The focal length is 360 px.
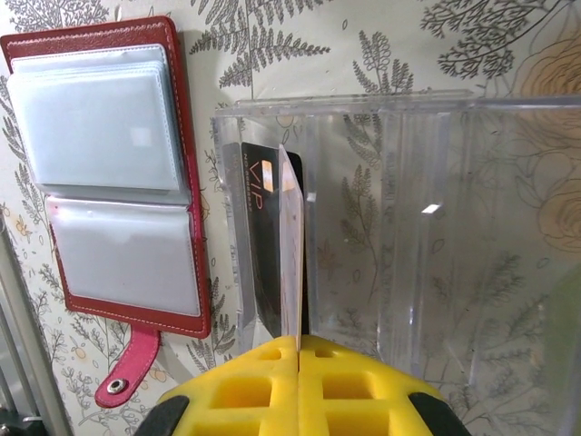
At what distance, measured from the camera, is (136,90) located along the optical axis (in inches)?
6.05

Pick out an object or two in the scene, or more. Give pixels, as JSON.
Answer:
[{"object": "clear plastic box", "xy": [408, 218]}, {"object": "dark card marked VIP", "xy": [259, 245]}, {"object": "pale pinkish card", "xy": [292, 236]}]

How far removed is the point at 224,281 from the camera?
0.611 ft

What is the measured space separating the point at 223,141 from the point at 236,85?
0.082 feet

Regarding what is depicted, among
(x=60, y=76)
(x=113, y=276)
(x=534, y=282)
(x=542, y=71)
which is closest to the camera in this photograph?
(x=542, y=71)

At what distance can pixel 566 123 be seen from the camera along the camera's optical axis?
11.7 cm

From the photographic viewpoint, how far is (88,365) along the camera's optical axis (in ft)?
0.832

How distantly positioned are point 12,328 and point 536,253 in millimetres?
349

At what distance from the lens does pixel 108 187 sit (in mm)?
178

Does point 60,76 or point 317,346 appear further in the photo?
point 60,76

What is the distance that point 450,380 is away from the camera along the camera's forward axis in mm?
161

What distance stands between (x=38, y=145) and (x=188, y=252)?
0.097 m

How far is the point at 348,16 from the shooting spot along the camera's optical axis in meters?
0.129

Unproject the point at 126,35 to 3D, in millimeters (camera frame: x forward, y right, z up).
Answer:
(153, -73, 79)

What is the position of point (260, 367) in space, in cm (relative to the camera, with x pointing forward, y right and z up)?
(7.3, -0.7, -3.1)

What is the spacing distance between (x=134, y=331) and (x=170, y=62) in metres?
0.160

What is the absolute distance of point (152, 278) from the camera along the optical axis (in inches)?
7.53

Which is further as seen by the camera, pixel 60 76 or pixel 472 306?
pixel 60 76
